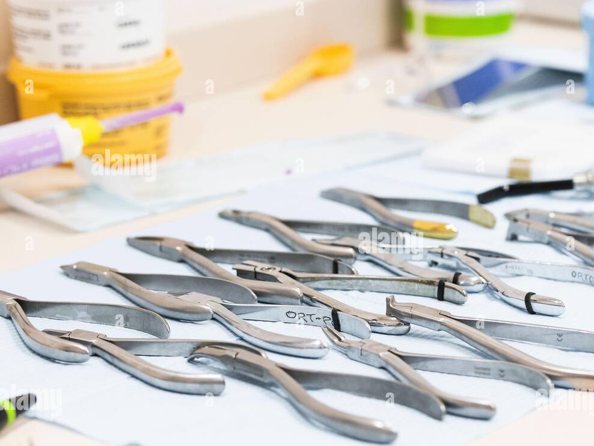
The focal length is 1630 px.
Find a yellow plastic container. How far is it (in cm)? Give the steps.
Location: (101, 100)
Endpoints: (9, 80), (169, 119)
Apparent span = √((169 - 9)² + (119 - 80)²) = 165 px
Physical span ≈ 11.7 cm
Depth = focal length · physical span / apparent span = 1630 · 11.7 / 165 = 115.6 cm
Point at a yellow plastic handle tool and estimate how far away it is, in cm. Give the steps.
Location: (313, 69)
Endpoints: (263, 95), (352, 49)
Apparent span = √((352 - 263)² + (95 - 49)²) = 100 px
Physical span ≈ 8.7 cm
Depth = focal length · physical span / apparent span = 1630 · 8.7 / 100 = 141.8 cm
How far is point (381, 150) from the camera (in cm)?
122.6
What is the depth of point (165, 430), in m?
0.842
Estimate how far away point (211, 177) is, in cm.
116.6
